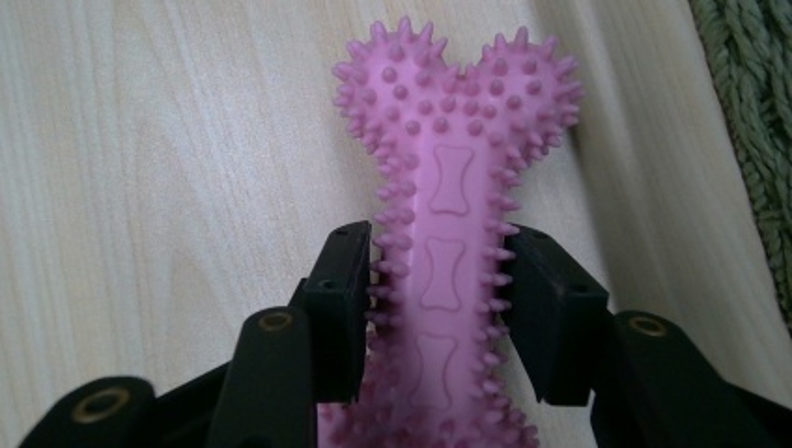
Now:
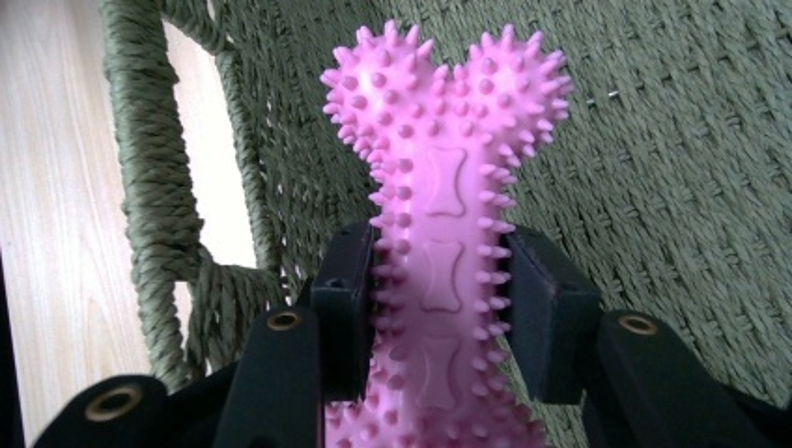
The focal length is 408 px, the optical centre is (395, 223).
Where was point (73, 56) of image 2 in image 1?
out of view
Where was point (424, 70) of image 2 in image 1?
moved
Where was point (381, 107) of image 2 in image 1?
moved
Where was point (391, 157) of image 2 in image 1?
moved
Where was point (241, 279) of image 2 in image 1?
moved
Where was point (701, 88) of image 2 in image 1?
out of view
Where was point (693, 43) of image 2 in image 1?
out of view
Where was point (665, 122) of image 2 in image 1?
out of view
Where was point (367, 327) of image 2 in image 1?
on the gripper
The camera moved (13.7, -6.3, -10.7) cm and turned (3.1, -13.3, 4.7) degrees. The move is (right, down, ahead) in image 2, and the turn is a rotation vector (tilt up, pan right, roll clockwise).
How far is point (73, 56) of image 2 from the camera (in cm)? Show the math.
Same point in image 1: out of view, so can't triangulate
Depth ≈ 27.6 cm
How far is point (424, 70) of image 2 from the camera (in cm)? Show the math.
Same point in image 1: it moved, so can't triangulate
Depth ≈ 7.5 cm
